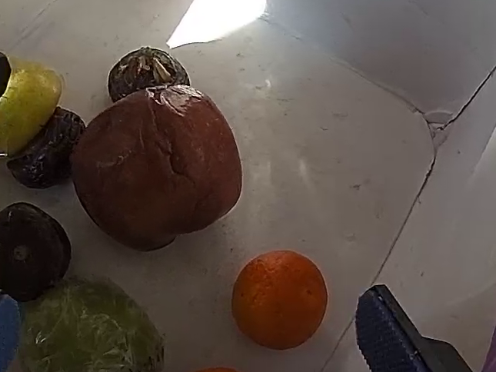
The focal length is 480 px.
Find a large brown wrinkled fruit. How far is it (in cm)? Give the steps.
Position in the image: (154, 164)
Endpoints: (81, 200), (232, 131)
Span in the image = √((232 - 81)² + (200 - 131)²) = 166 px
Physical span ≈ 6.3 cm
Distance from the camera = focal length × physical span / span in the image = 480 × 6.3 / 166 = 18.2 cm
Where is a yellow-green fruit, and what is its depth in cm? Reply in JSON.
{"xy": [26, 105], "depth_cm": 20.2}
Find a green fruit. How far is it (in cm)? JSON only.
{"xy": [91, 348], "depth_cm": 16.0}
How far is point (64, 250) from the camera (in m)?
0.19
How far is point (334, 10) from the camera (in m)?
0.23
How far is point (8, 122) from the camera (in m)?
0.20
